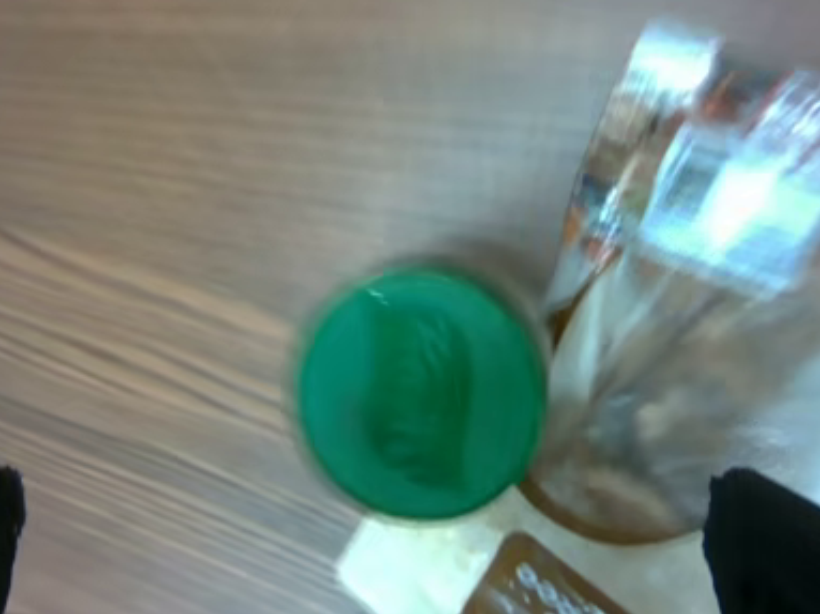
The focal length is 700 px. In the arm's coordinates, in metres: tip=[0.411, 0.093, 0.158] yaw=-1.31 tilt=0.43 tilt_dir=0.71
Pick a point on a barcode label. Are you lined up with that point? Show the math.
Barcode label: at (737, 217)
Where the gripper would land: (439, 378)
Error right in the image ≈ 0.082 m
Error up in the image ≈ 0.040 m
Image right, in the arm's axes = (cos(yaw), sin(yaw)) = (cos(-1.31), sin(-1.31)) = (0.258, -0.966)
Image up, in the arm's axes = (-sin(yaw), cos(yaw)) = (0.966, 0.258)
Move = error right × image right + error up × image up = 0.082 × (0.258, -0.966) + 0.040 × (0.966, 0.258) = (0.060, -0.069) m
New position = tip + move = (0.411, 0.093) + (0.060, -0.069) = (0.471, 0.024) m
Distance to move = √(0.060² + (-0.069)²) = 0.091 m
Lined up (within 0.02 m)? 0.091 ≥ 0.02, so no
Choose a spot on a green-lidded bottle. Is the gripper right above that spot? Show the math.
Green-lidded bottle: at (422, 356)
Where the gripper would land: (439, 378)
Error right in the image ≈ -0.004 m
Error up in the image ≈ 0.006 m
Image right, in the arm's axes = (cos(yaw), sin(yaw)) = (cos(-1.31), sin(-1.31)) = (0.258, -0.966)
Image up, in the arm's axes = (-sin(yaw), cos(yaw)) = (0.966, 0.258)
Move = error right × image right + error up × image up = -0.004 × (0.258, -0.966) + 0.006 × (0.966, 0.258) = (0.005, 0.005) m
New position = tip + move = (0.411, 0.093) + (0.005, 0.005) = (0.416, 0.098) m
Distance to move = √(0.005² + 0.005²) = 0.007 m
Lined up (within 0.02 m)? 0.007 < 0.02, so yes
